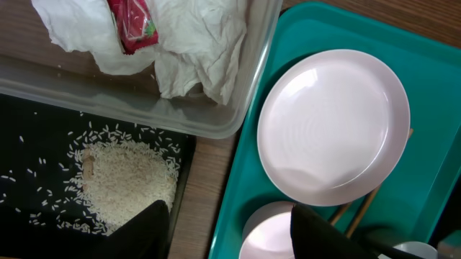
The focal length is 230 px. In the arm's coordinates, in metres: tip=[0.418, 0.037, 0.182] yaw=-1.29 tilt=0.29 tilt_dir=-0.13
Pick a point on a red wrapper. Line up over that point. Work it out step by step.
Red wrapper: at (138, 34)
Going straight down, the gripper lands at: (211, 129)
Gap right in the picture ≈ -0.069 m
Gap up in the picture ≈ 0.096 m
Picture right, in the arm's axes = (cos(yaw), sin(yaw)) = (cos(-1.29), sin(-1.29)) = (0.277, -0.961)
Picture up, in the arm's axes = (-sin(yaw), cos(yaw)) = (0.961, 0.277)
Move = gap right × picture right + gap up × picture up = -0.069 × (0.277, -0.961) + 0.096 × (0.961, 0.277) = (0.073, 0.093) m
Target = tip + move = (0.418, 0.037) + (0.073, 0.093) = (0.491, 0.130) m
Distance to move = √(0.073² + 0.093²) = 0.118 m
Lined up before the move (within 0.02 m)? 0.118 ≥ 0.02, so no
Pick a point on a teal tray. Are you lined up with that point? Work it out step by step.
Teal tray: at (319, 28)
Going straight down, the gripper lands at: (211, 129)
Gap right in the picture ≈ 0.122 m
Gap up in the picture ≈ 0.117 m
Picture right, in the arm's axes = (cos(yaw), sin(yaw)) = (cos(-1.29), sin(-1.29)) = (0.277, -0.961)
Picture up, in the arm's axes = (-sin(yaw), cos(yaw)) = (0.961, 0.277)
Move = gap right × picture right + gap up × picture up = 0.122 × (0.277, -0.961) + 0.117 × (0.961, 0.277) = (0.146, -0.085) m
Target = tip + move = (0.418, 0.037) + (0.146, -0.085) = (0.564, -0.048) m
Distance to move = √(0.146² + (-0.085)²) = 0.169 m
Lined up (within 0.02 m)? 0.169 ≥ 0.02, so no
